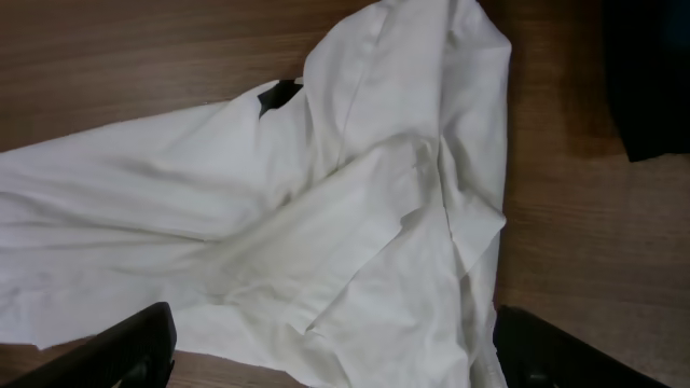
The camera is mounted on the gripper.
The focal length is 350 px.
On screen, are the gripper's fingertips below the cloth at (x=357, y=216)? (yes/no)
yes
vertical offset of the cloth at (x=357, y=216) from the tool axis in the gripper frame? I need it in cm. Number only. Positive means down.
+3.9
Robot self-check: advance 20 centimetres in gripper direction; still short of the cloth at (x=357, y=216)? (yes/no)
no
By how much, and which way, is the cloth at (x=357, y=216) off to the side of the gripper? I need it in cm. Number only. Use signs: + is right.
+1.0
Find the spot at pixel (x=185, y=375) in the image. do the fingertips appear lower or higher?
higher
